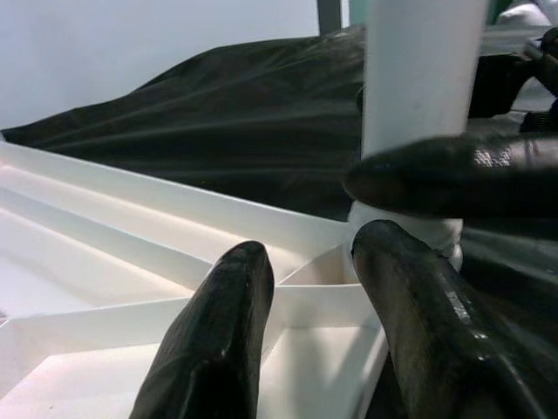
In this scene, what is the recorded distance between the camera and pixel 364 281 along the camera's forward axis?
94 millimetres

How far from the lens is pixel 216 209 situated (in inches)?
8.72

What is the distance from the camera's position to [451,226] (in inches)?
5.21

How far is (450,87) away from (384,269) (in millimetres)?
68

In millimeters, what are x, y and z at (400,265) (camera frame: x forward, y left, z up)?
(74, -25, -12)

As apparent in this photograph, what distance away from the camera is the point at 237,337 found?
0.202 feet

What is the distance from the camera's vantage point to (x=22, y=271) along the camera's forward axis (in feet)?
0.709

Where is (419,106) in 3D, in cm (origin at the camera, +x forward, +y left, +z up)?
(11.5, -4.5, 3.3)

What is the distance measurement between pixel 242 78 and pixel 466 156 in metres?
0.390

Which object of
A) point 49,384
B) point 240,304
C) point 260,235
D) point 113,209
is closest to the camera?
point 240,304

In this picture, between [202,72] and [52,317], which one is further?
[202,72]

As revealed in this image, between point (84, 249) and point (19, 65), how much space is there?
1.153 ft

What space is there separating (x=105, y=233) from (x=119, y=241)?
15 mm

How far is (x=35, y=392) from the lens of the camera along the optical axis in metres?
0.144

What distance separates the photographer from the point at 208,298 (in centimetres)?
6.8

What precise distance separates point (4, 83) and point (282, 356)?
1.626 ft

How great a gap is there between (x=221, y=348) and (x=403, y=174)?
0.262 feet

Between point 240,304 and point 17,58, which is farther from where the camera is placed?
point 17,58

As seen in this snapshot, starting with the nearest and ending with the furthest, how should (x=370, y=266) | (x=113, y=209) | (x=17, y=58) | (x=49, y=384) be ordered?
(x=370, y=266) < (x=49, y=384) < (x=113, y=209) < (x=17, y=58)

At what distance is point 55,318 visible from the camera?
0.510 ft

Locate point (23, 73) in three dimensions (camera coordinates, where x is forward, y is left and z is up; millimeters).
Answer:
(437, 324, 167)

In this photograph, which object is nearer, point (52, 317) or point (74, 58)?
point (52, 317)

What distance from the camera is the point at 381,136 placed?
12.5 cm
